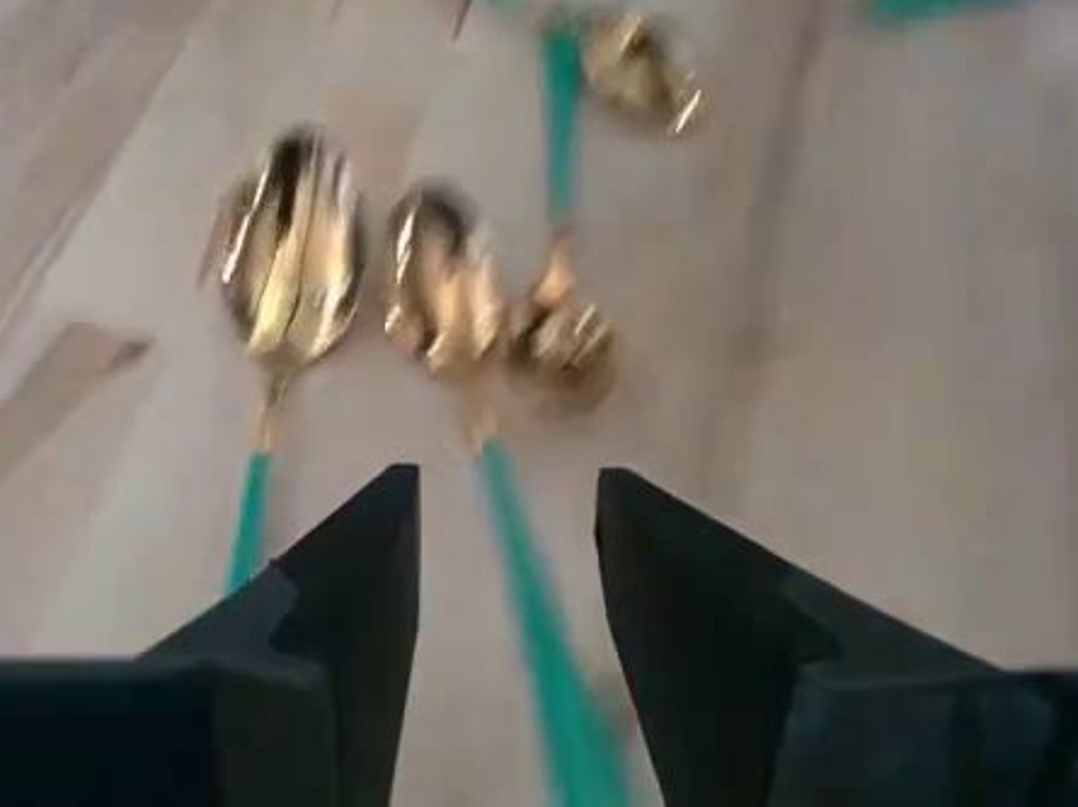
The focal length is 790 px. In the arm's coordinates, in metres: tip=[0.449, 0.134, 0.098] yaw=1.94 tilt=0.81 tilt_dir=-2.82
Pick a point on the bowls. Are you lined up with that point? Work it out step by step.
Bowls: at (289, 243)
Where the gripper would land if it went straight down: (457, 616)
Gap right in the image ≈ -0.050 m
Gap up in the image ≈ 0.105 m
Image right, in the arm's axes = (cos(yaw), sin(yaw)) = (cos(1.94), sin(1.94)) = (-0.361, 0.933)
Image up, in the arm's axes = (-sin(yaw), cos(yaw)) = (-0.933, -0.361)
Move = gap right × image right + gap up × image up = -0.050 × (-0.361, 0.933) + 0.105 × (-0.933, -0.361) = (-0.080, -0.085) m
Target = tip + move = (0.449, 0.134) + (-0.080, -0.085) = (0.369, 0.049) m
Distance to move = √((-0.080)² + (-0.085)²) = 0.117 m
Lined up (within 0.02 m)? 0.117 ≥ 0.02, so no
